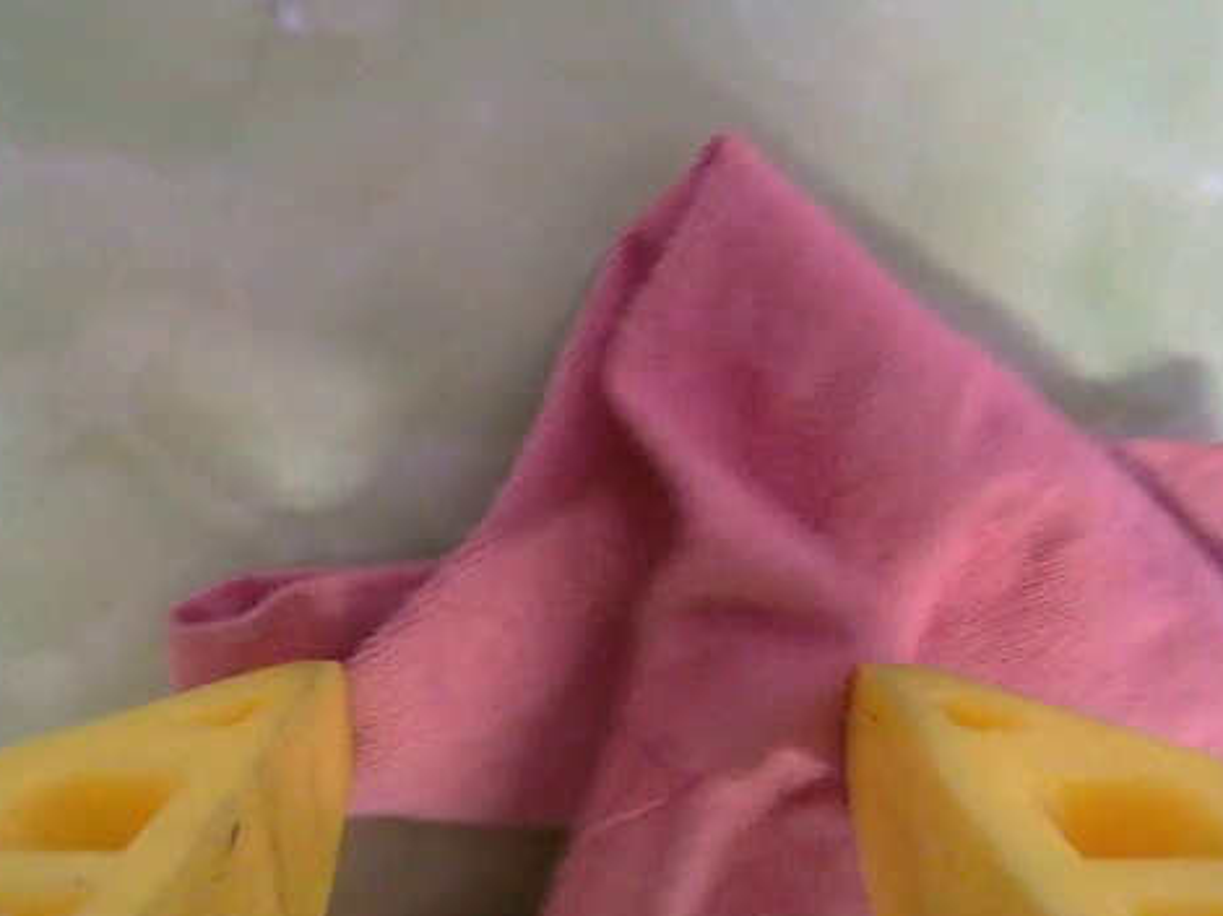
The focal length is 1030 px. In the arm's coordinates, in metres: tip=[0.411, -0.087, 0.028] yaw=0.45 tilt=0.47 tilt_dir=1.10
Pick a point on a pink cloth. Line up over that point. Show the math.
Pink cloth: pixel (779, 485)
Where the gripper would land: (560, 599)
Gap right in the image ≈ 0.024 m
Gap up in the image ≈ 0.011 m
Image right, in the arm's axes = (cos(yaw), sin(yaw)) = (cos(0.45), sin(0.45)) = (0.900, 0.435)
Image up, in the arm's axes = (-sin(yaw), cos(yaw)) = (-0.435, 0.900)
Move = gap right * image right + gap up * image up = 0.024 * (0.900, 0.435) + 0.011 * (-0.435, 0.900) = (0.017, 0.020) m
Goal = tip + move = (0.411, -0.087) + (0.017, 0.020) = (0.428, -0.067) m
Distance to move = sqrt(0.017^2 + 0.020^2) = 0.026 m
Lined up already (within 0.02 m)? 0.026 >= 0.02, so no
